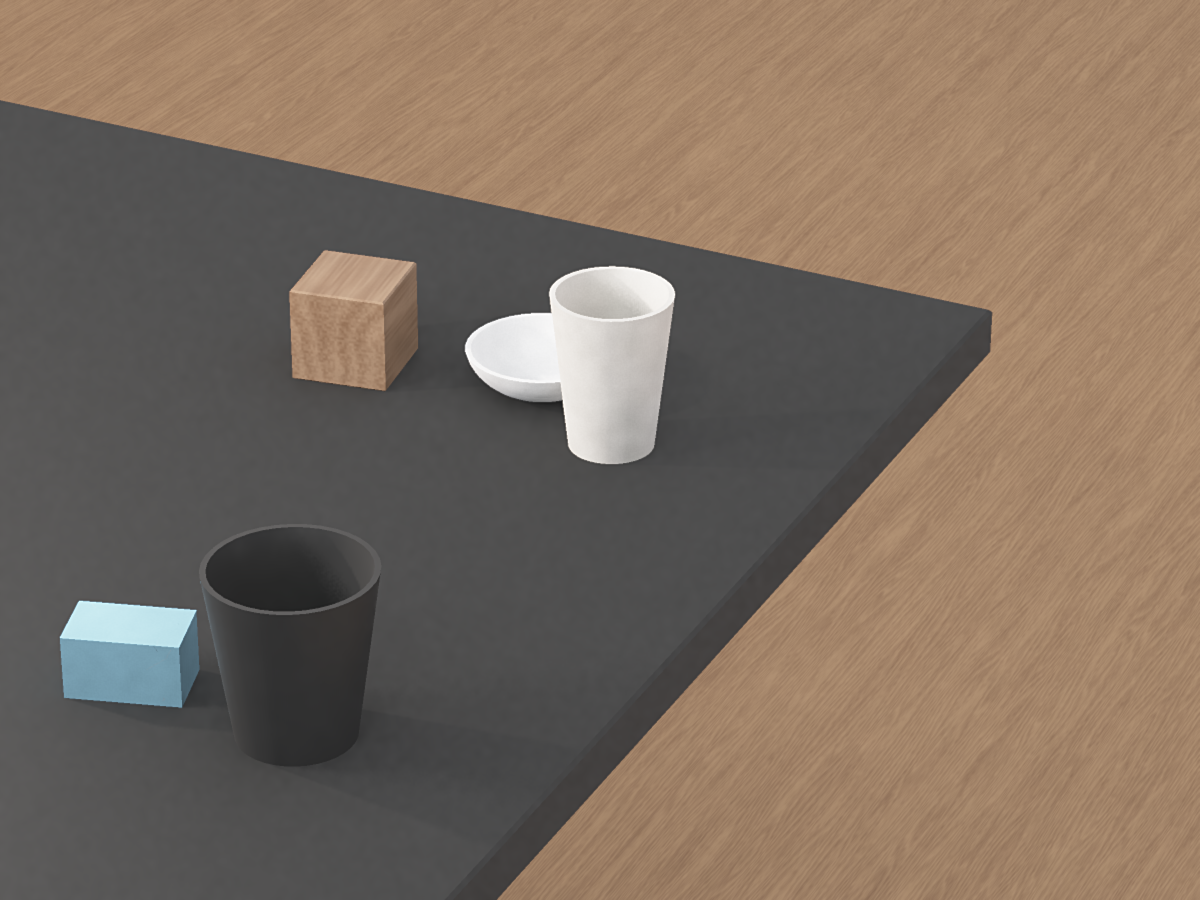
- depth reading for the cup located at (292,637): 181 cm.
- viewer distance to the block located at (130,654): 189 cm.
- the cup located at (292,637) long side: 11 cm.
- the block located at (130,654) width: 7 cm.
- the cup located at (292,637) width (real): 7 cm.
